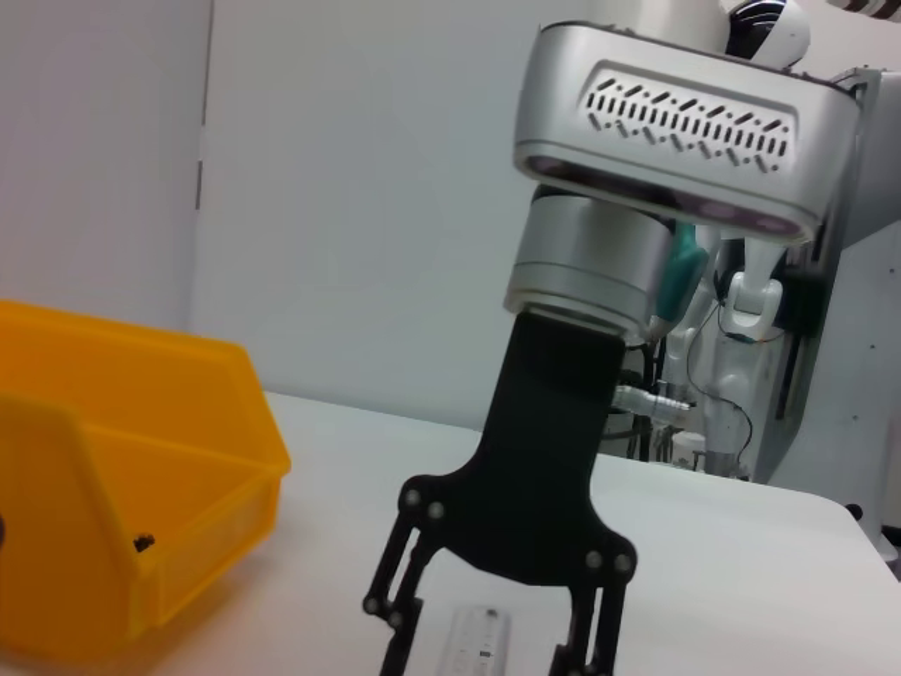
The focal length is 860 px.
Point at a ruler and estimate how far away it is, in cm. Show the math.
Location: (477, 652)
Endpoints: (445, 640), (508, 640)
Size in pixels = 508 - 445 = 63 px
Physical size ≈ 3.3 cm
Depth = focal length · physical size / size in pixels = 860 · 3.3 / 63 = 45.0 cm
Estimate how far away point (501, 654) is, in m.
0.424
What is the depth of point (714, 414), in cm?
186.6
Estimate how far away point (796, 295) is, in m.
1.904
